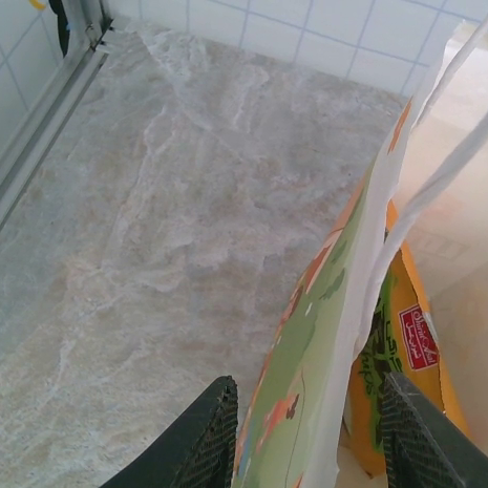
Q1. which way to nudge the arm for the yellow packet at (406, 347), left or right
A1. For the yellow packet at (406, 347), it's right.

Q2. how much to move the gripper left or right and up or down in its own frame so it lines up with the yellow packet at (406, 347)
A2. The gripper should go 5.3 cm right and 7.5 cm down.

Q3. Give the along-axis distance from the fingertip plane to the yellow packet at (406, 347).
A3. It's 10.5 cm.

